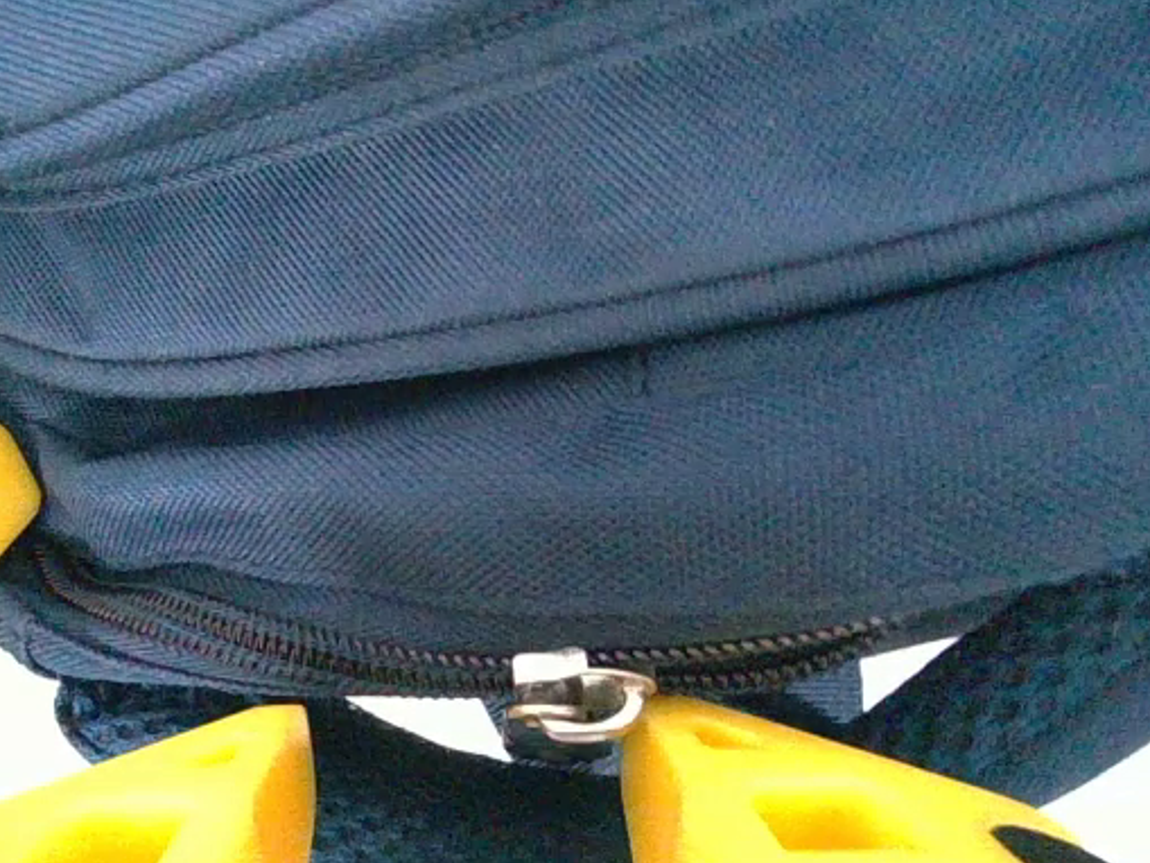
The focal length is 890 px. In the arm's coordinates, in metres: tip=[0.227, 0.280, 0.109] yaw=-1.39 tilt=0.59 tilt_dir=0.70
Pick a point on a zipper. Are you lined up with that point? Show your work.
Zipper: pixel (294, 644)
Spot straight below the gripper: (474, 732)
Error right in the picture ≈ -0.021 m
Error up in the picture ≈ 0.009 m
Picture right, in the arm's axes = (cos(yaw), sin(yaw)) = (cos(-1.39), sin(-1.39)) = (0.180, -0.984)
Picture up, in the arm's axes = (-sin(yaw), cos(yaw)) = (0.984, 0.180)
Move = error right × picture right + error up × picture up = -0.021 × (0.180, -0.984) + 0.009 × (0.984, 0.180) = (0.005, 0.022) m
Target = tip + move = (0.227, 0.280) + (0.005, 0.022) = (0.232, 0.302) m
Distance to move = √(0.005² + 0.022²) = 0.023 m
Lined up (within 0.02 m)? 0.023 ≥ 0.02, so no
